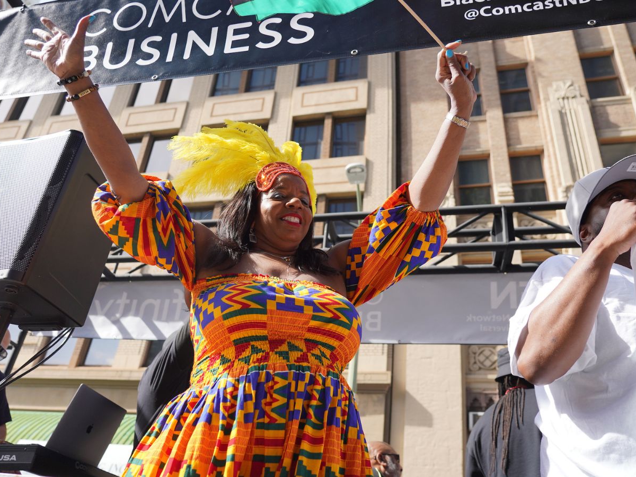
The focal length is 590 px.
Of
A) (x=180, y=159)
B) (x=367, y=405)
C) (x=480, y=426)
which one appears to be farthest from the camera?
(x=367, y=405)

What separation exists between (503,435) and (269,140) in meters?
1.71

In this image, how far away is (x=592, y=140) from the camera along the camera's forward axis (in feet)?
43.8

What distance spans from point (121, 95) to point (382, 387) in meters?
11.2

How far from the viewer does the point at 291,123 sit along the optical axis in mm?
14875

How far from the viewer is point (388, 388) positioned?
36.4 feet

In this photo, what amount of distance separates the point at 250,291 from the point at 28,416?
1241cm

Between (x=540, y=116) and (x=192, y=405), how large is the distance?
1433 cm

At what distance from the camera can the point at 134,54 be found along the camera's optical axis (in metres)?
2.70

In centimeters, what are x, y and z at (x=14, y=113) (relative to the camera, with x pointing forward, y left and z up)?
(1717, 912, 374)

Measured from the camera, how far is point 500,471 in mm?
2551

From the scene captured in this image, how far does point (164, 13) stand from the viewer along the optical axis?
110 inches

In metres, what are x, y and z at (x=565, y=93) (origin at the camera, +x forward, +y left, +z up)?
(14.22, -5.86, 3.45)

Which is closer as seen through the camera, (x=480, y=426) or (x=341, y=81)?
(x=480, y=426)

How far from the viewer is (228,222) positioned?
6.77 ft

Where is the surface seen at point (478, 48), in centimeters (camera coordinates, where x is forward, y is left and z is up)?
(1586, -426, 507)

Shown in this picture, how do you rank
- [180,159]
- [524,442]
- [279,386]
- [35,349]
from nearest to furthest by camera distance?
[279,386] → [180,159] → [524,442] → [35,349]

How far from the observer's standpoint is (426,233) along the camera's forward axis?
194 centimetres

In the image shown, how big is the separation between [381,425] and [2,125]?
45.1 ft

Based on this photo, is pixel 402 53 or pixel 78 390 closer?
pixel 78 390

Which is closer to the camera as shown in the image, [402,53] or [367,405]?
[367,405]

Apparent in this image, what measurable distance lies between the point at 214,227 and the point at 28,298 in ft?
18.6

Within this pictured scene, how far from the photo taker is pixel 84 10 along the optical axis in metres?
2.87
